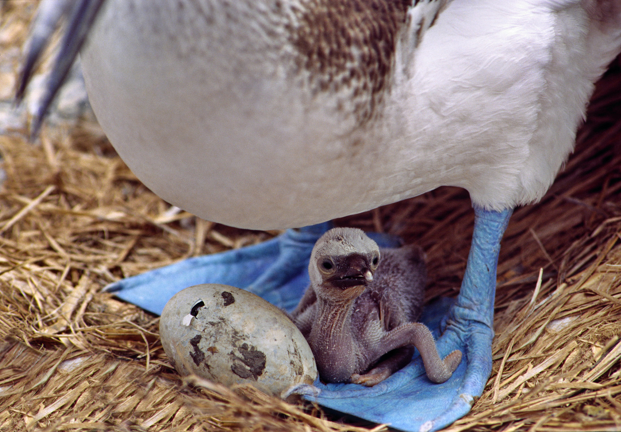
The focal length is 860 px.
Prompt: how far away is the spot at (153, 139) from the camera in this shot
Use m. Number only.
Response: 0.266

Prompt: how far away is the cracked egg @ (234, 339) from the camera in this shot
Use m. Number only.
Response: 0.311

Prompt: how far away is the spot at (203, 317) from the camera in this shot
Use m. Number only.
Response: 0.316

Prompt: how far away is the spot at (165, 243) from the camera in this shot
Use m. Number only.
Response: 0.443

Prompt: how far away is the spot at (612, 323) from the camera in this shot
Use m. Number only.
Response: 0.329

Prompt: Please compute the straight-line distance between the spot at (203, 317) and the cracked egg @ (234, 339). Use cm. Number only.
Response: 1.5

